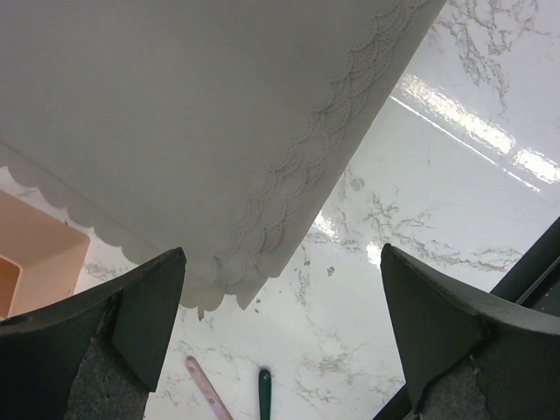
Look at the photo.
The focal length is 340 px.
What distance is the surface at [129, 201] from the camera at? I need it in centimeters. approx. 36 cm
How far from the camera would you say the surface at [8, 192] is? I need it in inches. approx. 15 in
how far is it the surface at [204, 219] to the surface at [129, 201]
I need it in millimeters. approx. 84 mm
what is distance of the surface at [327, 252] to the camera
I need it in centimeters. approx. 35 cm
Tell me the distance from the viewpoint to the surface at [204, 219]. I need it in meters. approx. 0.35 m
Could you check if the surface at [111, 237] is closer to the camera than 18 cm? nope
